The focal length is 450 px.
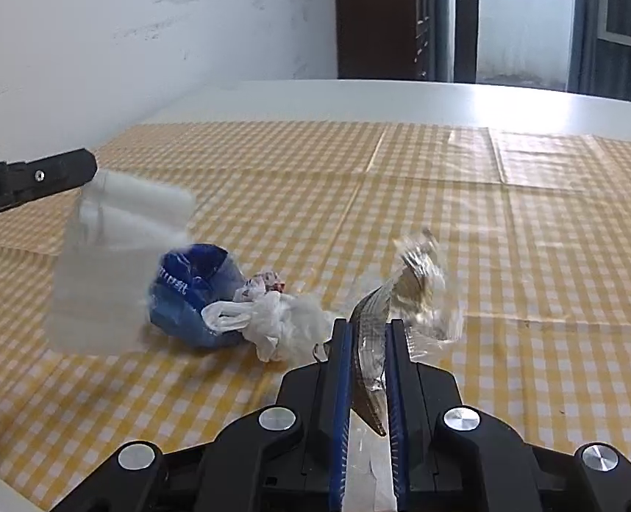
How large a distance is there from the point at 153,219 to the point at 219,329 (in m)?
0.102

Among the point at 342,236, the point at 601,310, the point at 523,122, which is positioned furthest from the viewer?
the point at 523,122

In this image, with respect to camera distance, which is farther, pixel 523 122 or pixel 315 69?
pixel 315 69

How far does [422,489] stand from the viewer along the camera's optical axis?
69mm

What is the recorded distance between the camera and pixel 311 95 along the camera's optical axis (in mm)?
1022

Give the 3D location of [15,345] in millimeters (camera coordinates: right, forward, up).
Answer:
(-300, 372, -93)

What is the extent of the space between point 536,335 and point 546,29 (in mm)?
3501

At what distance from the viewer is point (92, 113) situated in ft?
2.882

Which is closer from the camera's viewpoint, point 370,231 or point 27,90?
point 370,231

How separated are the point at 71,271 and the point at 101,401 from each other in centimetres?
13.7

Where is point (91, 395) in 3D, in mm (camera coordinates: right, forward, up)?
(-182, 321, -114)

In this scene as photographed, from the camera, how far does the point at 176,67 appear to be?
3.696 feet

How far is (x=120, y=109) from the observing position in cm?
96.2

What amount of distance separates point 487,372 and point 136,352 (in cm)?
28.5

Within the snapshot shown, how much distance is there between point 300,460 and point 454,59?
3544mm

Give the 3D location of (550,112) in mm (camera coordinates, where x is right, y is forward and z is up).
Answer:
(499, 839, 306)

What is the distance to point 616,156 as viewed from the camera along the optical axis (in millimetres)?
624

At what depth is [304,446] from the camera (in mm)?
80

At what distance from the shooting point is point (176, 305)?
0.347 m

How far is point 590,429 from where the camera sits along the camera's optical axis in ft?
0.825

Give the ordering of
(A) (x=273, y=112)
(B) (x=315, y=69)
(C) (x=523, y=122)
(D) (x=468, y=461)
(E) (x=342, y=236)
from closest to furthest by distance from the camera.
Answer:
(D) (x=468, y=461) < (E) (x=342, y=236) < (C) (x=523, y=122) < (A) (x=273, y=112) < (B) (x=315, y=69)

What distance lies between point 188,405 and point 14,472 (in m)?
0.156
